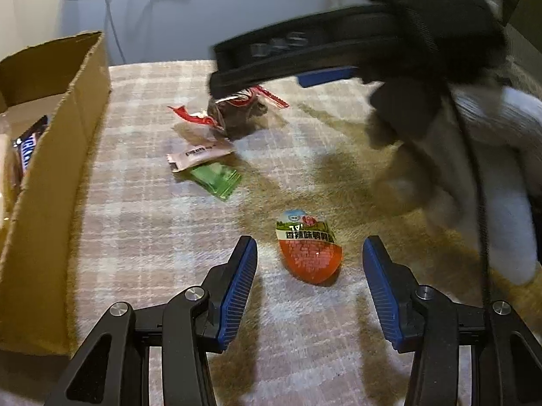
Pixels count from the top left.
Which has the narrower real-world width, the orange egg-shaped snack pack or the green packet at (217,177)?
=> The green packet
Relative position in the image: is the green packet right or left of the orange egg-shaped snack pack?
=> Left
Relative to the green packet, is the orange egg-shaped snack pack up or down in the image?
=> Down
